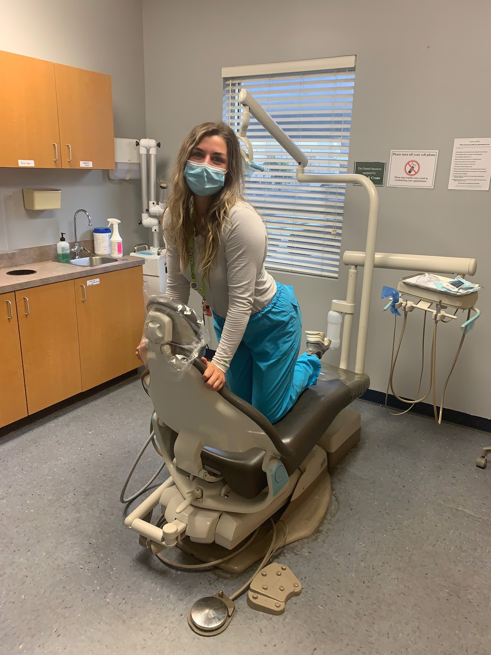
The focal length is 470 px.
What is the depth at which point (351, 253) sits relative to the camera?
2.44 meters

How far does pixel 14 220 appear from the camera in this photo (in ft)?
9.04

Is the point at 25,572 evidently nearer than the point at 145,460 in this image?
Yes

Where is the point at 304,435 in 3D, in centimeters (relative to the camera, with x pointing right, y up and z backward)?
(21, -38, -166)

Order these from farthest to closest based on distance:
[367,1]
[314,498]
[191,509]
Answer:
[367,1] > [314,498] > [191,509]

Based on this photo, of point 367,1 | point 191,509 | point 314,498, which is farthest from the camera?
point 367,1

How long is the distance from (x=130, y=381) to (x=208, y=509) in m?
1.70

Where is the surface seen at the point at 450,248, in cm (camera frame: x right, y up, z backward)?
(112, 43, -256)

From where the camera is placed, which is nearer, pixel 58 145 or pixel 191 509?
pixel 191 509

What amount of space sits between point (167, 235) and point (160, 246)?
85.3 inches

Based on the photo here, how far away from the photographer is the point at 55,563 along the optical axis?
169cm

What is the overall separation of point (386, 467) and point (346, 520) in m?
0.47

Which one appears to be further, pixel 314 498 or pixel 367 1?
pixel 367 1

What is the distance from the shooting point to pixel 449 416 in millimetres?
2779

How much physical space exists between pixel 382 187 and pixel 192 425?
6.26ft

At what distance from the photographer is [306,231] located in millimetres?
3105

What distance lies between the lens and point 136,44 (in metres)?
3.29

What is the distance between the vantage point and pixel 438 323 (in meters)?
2.71

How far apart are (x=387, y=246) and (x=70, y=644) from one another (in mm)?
2374

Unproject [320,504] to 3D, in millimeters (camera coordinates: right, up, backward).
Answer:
(324, -760, -2006)

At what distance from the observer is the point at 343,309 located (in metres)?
2.49

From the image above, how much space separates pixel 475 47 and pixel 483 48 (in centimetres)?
4

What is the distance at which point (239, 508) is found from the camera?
1601 millimetres
